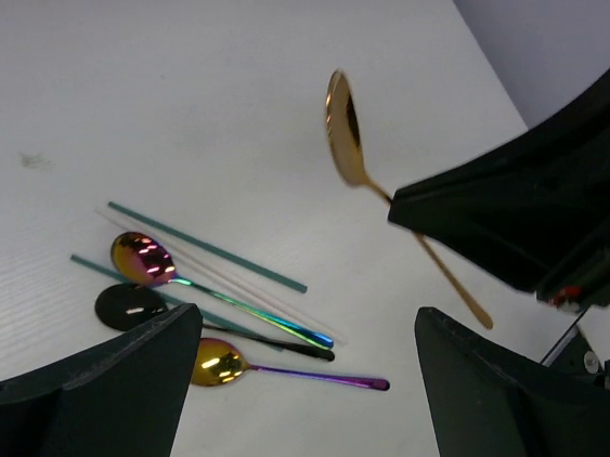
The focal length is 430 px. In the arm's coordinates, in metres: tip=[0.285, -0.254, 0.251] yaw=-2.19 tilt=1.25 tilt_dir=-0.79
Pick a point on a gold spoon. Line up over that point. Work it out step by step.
Gold spoon: pixel (340, 114)
Going straight down, the gripper lands at: (188, 367)
Error right in the picture: about 0.018 m
Error up in the picture: about 0.095 m
Picture right, in the arm's axes = (cos(yaw), sin(yaw)) = (cos(-2.19), sin(-2.19)) = (-0.580, -0.814)
Picture up, in the arm's axes = (-sin(yaw), cos(yaw)) = (0.814, -0.580)
Move = error right * picture right + error up * picture up = 0.018 * (-0.580, -0.814) + 0.095 * (0.814, -0.580) = (0.067, -0.070) m
New position = tip + move = (0.285, -0.254) + (0.067, -0.070) = (0.352, -0.324) m
Distance to move = sqrt(0.067^2 + (-0.070)^2) = 0.097 m
Already lined up (within 0.02 m)? 0.097 >= 0.02, so no
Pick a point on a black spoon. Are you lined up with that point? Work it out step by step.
Black spoon: pixel (126, 305)
Going straight down, the gripper lands at: (188, 367)
Error right in the picture: about -0.054 m
Error up in the picture: about 0.043 m
Picture right, in the arm's axes = (cos(yaw), sin(yaw)) = (cos(-2.19), sin(-2.19)) = (-0.580, -0.814)
Picture up, in the arm's axes = (-sin(yaw), cos(yaw)) = (0.814, -0.580)
Move = error right * picture right + error up * picture up = -0.054 * (-0.580, -0.814) + 0.043 * (0.814, -0.580) = (0.066, 0.019) m
New position = tip + move = (0.285, -0.254) + (0.066, 0.019) = (0.351, -0.235) m
Distance to move = sqrt(0.066^2 + 0.019^2) = 0.069 m
Lined up (within 0.02 m)? 0.069 >= 0.02, so no
